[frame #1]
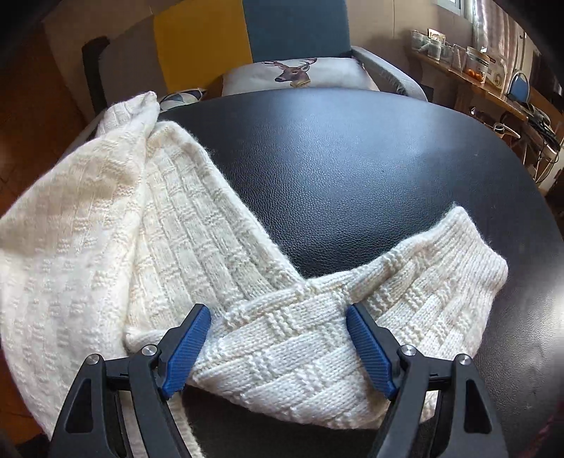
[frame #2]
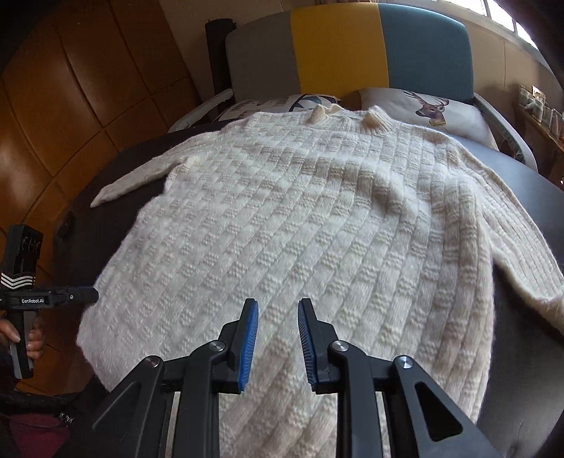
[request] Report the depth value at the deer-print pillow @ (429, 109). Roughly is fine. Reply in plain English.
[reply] Relative to the camera, the deer-print pillow @ (429, 109) sits at a depth of 453 mm.
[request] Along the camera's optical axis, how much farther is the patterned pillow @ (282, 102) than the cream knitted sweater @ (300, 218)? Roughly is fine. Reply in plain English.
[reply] How much farther the patterned pillow @ (282, 102) is than the cream knitted sweater @ (300, 218) from the camera: 487 mm.
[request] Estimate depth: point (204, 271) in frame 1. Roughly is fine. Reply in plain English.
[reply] Point (204, 271) in frame 1 has a depth from the camera of 130 mm.
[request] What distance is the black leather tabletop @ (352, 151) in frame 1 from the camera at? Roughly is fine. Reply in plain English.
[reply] Seen from the camera, the black leather tabletop @ (352, 151) in frame 1 lies at a depth of 186 mm.
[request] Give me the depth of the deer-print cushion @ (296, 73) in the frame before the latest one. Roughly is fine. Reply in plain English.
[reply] Looking through the camera, the deer-print cushion @ (296, 73) in the frame before the latest one is about 498 mm away.
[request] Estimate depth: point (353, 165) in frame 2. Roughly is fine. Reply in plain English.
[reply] Seen from the camera, point (353, 165) in frame 2 lies at a depth of 230 mm.
